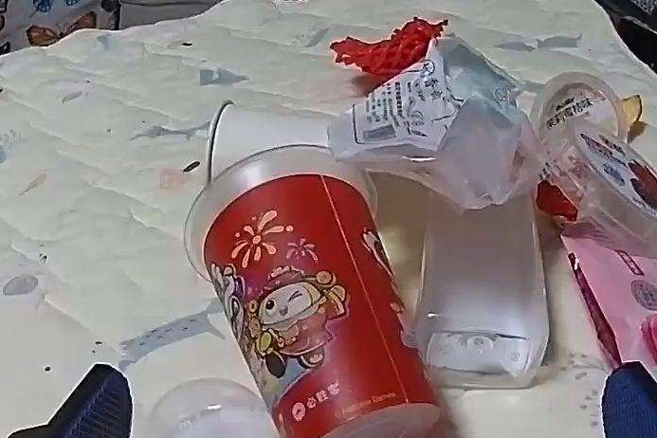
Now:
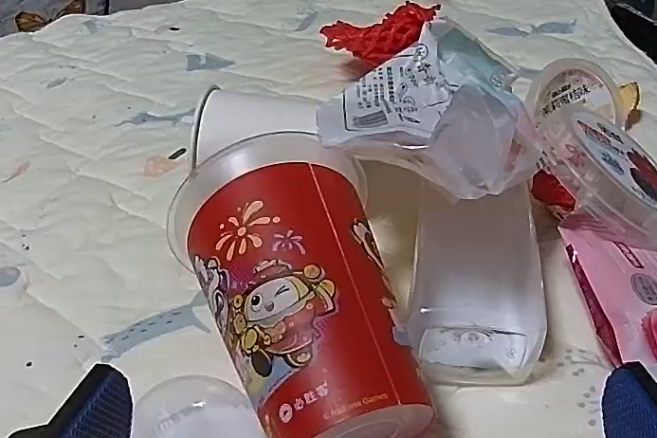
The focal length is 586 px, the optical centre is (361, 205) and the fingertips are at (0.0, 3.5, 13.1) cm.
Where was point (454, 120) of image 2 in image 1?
[459, 134]
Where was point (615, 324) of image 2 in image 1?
[616, 329]
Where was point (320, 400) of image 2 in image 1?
[332, 399]
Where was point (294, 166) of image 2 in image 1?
[306, 178]
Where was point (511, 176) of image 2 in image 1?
[514, 187]
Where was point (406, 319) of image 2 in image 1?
[413, 324]
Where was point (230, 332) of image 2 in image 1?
[245, 336]
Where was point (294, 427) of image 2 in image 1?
[306, 425]
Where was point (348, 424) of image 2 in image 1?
[358, 422]
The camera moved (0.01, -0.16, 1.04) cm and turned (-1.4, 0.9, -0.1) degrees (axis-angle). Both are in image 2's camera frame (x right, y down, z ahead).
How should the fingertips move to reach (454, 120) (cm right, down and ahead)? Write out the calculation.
Match in image 1: (459, 134)
Lens distortion: small
Corrected for the turn = (459, 134) rotated by (1.4, -0.9, 0.1) degrees = (450, 120)
Shift in x = 450 − 454 = -4 px, too small to triangulate
Depth by eye ≈ 22.1 cm
Right of the camera = (x − centre x) × depth ÷ focal length = (454 − 361) × 22.1 ÷ 586 = 3.5 cm
Down from the camera = (y − centre y) × depth ÷ focal length = (120 − 205) × 22.1 ÷ 586 = -3.2 cm
From the fingertips = (right, down, depth) − fingertips = (3.5, -3.2, 22.1) − (0.0, 3.5, 13.1) = (3.5, -6.7, 9.0) cm
Between the fingers? no
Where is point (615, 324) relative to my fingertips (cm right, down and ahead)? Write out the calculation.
Match in image 1: (616, 329)
Lens distortion: significant, but it mostly cancels in the depth
Corrected for the turn = (616, 329) rotated by (1.4, -0.9, 0.1) degrees = (604, 314)
Shift in x = 604 − 615 = -11 px
Pixels from centre = 604 − 361 = 243 px
Depth = (focal length × move right − pixels from centre × move ahead) ÷ shift = (586 × 0.01 − 243 × 1.04) ÷ (-11) = (5.86 − 252.72) ÷ (-11) = -246.86 ÷ (-11) = 22.4 cm
Right of the camera ≈ 10.6 cm
Down from the camera ≈ 5.0 cm
From the fingertips = (right, down, depth) − fingertips = (10.6, 5.0, 22.4) − (0.0, 3.5, 13.1) = (10.6, 1.5, 9.3) cm
Between the fingers? no
